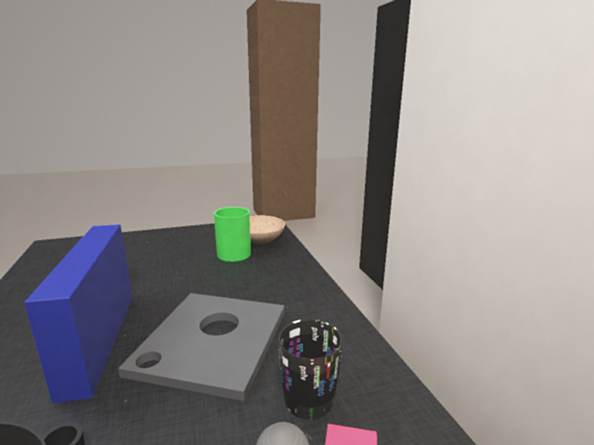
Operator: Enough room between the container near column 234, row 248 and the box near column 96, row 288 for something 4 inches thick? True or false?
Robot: true
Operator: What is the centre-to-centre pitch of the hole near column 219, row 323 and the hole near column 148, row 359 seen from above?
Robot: 4 inches
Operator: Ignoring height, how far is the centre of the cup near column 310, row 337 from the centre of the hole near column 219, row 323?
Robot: 6 inches
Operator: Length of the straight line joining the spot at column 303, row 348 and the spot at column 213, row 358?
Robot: 4 inches
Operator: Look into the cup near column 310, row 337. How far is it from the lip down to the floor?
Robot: 3 inches
